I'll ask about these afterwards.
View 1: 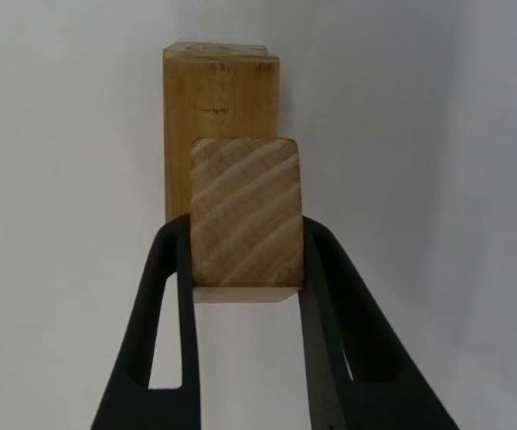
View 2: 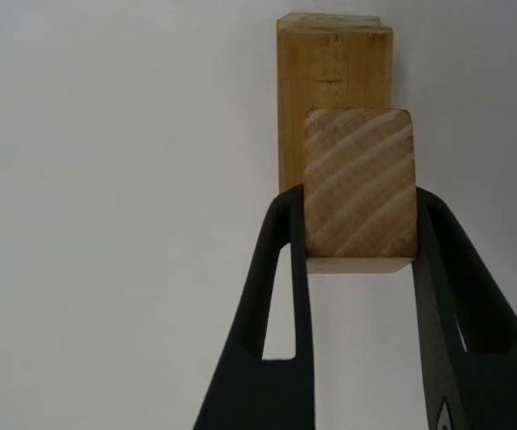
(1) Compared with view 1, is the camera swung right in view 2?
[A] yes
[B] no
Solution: [B] no
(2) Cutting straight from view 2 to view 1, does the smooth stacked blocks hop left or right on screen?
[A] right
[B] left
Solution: [B] left
